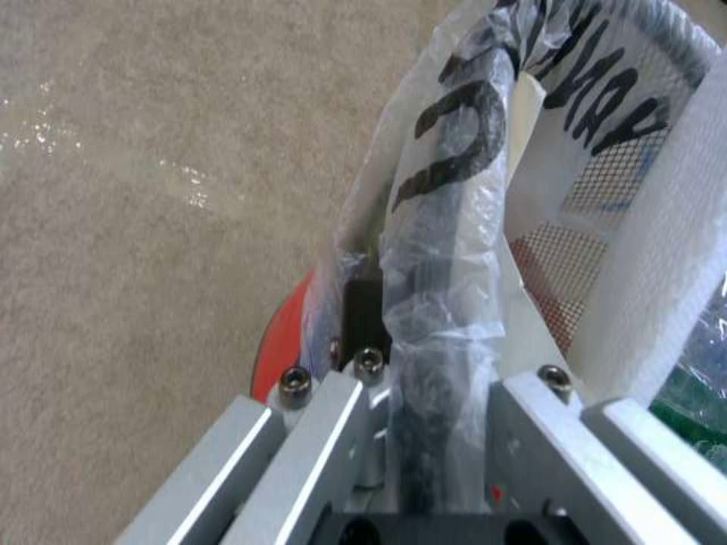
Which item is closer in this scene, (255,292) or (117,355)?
(117,355)

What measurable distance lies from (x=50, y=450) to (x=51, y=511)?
0.140 feet

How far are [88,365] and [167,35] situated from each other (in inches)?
16.01

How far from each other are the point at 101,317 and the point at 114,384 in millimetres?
61

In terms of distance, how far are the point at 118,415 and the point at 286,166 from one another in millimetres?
322

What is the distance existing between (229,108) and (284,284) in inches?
9.37

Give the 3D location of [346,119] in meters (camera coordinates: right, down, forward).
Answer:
(-0.025, -0.193, 0.633)

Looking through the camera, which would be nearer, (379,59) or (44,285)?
(44,285)

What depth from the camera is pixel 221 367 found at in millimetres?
431

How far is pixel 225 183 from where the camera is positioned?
520 mm

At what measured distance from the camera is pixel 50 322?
0.40 meters

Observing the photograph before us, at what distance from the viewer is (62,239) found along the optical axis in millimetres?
431

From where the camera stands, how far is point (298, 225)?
0.53 metres

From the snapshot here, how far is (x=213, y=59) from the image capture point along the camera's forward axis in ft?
1.96

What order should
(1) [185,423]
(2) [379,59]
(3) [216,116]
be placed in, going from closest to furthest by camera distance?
(1) [185,423], (3) [216,116], (2) [379,59]

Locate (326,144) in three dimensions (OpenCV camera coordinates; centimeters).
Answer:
(-5.5, -15.3, 59.9)

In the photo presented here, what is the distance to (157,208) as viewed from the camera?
0.48 metres

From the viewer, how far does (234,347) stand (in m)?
0.44

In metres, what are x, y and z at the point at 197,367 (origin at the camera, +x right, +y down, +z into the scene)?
(-0.187, 0.083, 0.424)

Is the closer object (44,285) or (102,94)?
(44,285)

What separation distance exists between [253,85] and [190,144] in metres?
0.13

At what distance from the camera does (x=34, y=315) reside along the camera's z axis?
15.59 inches

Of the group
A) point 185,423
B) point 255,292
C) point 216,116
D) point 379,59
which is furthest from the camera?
point 379,59
